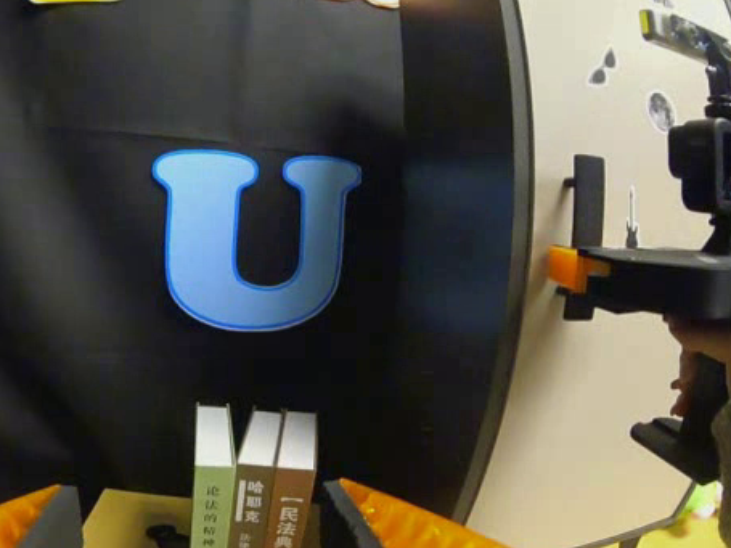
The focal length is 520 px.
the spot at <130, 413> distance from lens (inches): 29.4
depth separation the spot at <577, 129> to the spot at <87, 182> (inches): 9.4
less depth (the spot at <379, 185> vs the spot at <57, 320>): spot at <57, 320>
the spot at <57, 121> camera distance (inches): 24.9
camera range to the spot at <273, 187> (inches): 31.6
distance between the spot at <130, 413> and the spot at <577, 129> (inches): 30.3
